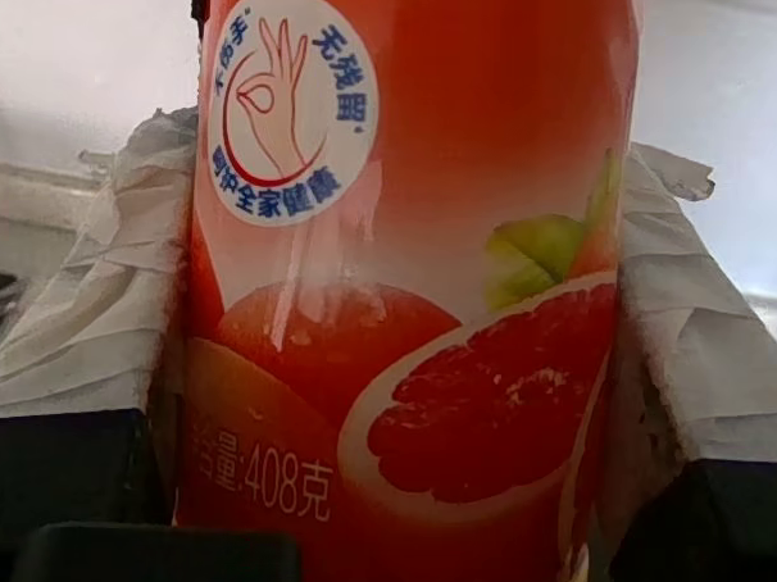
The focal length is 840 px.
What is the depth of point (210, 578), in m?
0.064
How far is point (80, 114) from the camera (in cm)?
58.5
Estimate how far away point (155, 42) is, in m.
0.548
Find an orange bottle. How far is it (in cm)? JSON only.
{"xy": [423, 92], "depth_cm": 8.8}
